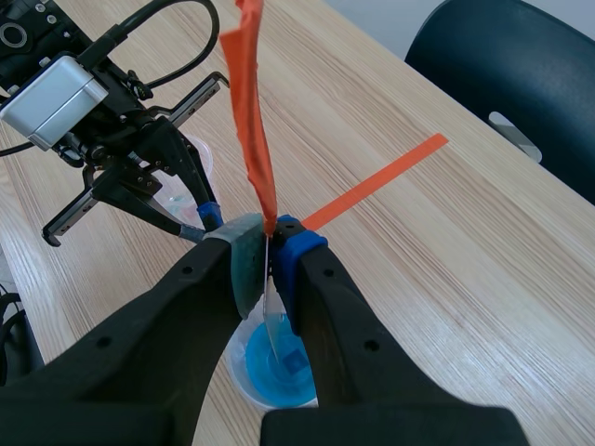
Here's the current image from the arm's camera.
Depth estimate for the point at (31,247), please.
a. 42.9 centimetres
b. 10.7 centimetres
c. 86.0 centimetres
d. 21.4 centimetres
a.
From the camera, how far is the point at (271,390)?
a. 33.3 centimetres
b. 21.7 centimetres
a.
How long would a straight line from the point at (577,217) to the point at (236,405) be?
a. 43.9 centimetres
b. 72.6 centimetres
a.
